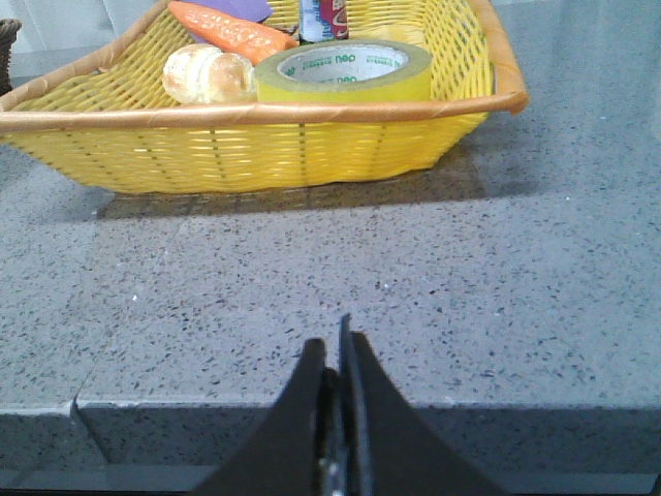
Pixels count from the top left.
- Find the depth of the point at [102, 358]. Answer in cm.
= 20.7
- Say how far the bread roll located at [208, 75] is from the yellow basket located at [259, 145]. Answer in cm.
= 13.5
- How far back from the lens is the tape located at [346, 70], in cm?
= 36.3
- Which one is farther, camera-wise: the yellow basket located at [259, 145] or the bread roll located at [208, 75]?
= bread roll
- Is it more than 26 centimetres from the camera to the carrot located at [229, 29]? True or false?
= True
- quick check: the point at [228, 378] or the point at [74, 185] closer to cam?
= point at [228, 378]
- What distance separates the point at [224, 412] from the carrot located at [229, 29], in cm?
= 35.1
